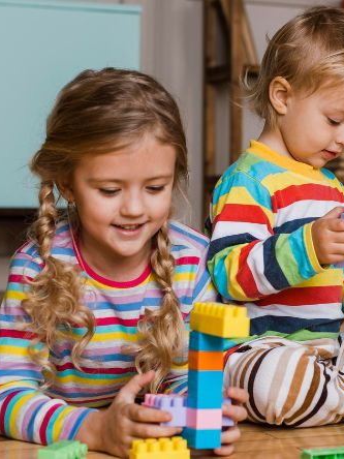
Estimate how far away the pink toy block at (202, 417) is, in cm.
111.8
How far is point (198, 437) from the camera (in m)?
1.124
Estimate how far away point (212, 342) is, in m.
1.090
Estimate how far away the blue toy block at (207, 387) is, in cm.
110.7
